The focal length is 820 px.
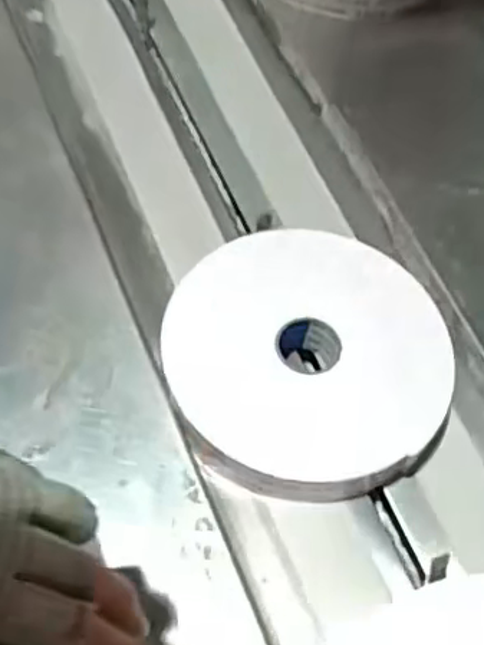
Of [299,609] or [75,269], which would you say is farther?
[75,269]

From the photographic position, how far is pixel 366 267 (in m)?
0.52

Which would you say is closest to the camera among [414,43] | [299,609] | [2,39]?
[299,609]

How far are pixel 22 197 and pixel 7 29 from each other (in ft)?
0.55

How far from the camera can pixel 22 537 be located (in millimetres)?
264

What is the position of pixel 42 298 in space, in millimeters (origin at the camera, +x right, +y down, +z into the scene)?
(-123, -14, 511)

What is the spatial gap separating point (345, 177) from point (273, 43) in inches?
5.09

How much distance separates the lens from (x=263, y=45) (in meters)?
0.67

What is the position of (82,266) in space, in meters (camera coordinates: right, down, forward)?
(-0.102, -0.035, 0.532)

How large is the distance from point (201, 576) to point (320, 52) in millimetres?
475

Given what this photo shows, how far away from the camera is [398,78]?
731mm

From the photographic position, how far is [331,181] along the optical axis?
2.085 feet

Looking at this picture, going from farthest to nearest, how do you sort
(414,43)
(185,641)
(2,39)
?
(414,43) → (2,39) → (185,641)

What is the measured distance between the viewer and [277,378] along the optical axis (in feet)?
1.66

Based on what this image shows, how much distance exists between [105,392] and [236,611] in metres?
0.15

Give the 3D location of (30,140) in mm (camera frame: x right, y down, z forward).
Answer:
(-146, -125, 589)

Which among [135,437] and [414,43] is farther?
[414,43]

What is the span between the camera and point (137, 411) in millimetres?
481

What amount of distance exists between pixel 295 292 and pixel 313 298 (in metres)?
0.01

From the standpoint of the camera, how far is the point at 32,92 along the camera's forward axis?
24.48 inches

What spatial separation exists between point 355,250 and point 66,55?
28.8cm

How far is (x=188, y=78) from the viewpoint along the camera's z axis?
0.66 m

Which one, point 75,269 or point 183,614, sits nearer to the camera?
point 183,614
